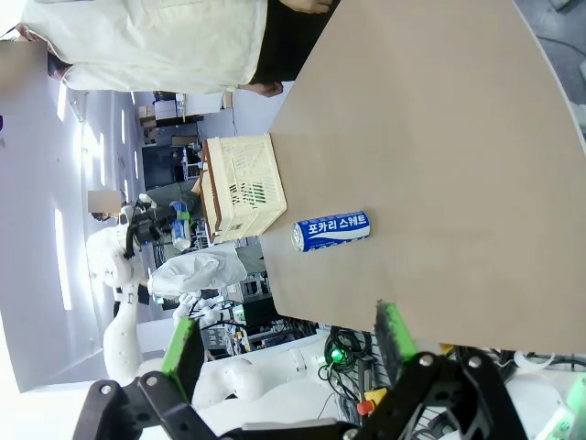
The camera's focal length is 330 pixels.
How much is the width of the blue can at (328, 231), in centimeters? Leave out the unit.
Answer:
5.0
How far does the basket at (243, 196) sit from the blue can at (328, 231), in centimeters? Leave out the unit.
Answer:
43.3
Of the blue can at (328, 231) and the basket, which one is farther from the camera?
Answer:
basket
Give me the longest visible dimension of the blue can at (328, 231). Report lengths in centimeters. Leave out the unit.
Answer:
13.8
